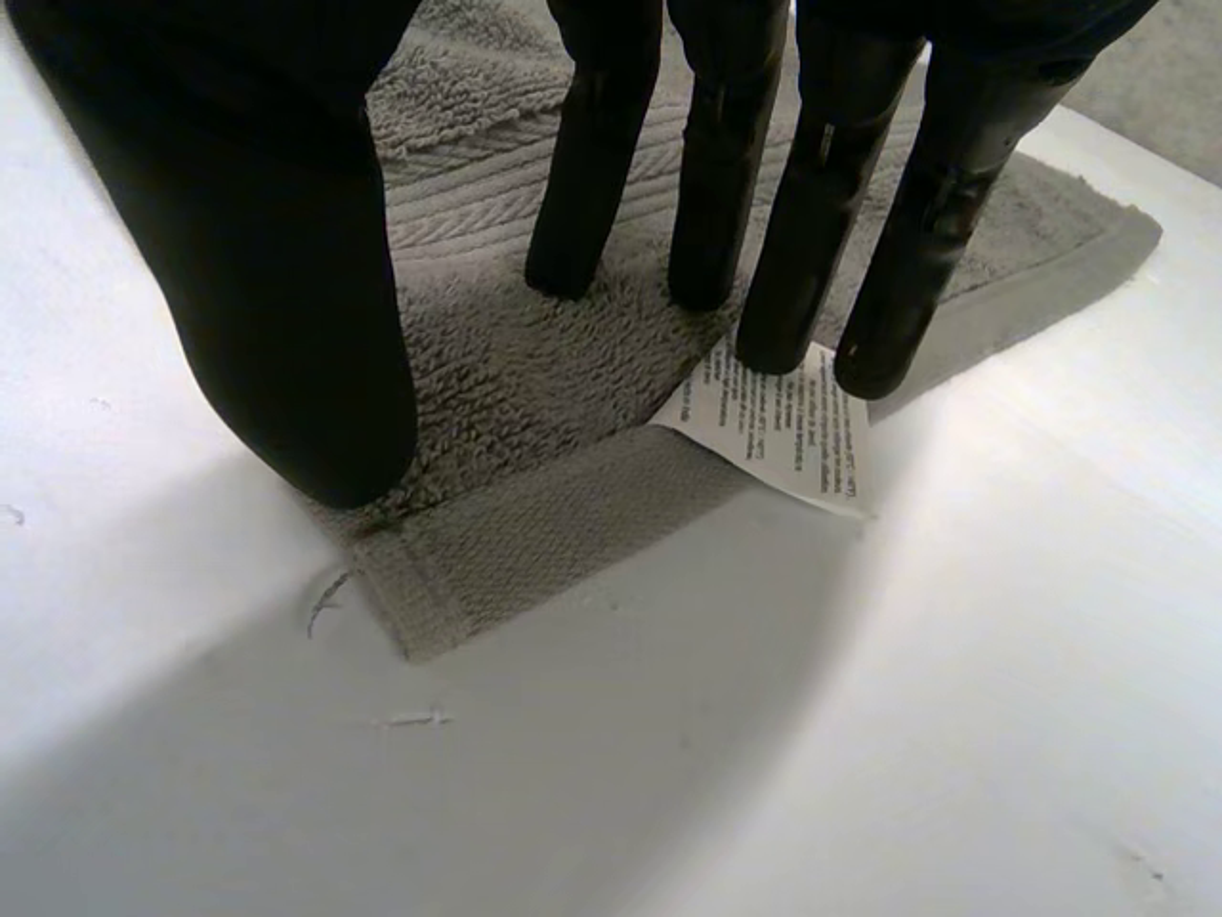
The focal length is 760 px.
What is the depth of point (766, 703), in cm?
11.6
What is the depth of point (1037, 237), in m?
0.283
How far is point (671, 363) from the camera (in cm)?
16.5
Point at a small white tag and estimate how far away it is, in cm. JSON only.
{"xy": [795, 430], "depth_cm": 16.2}
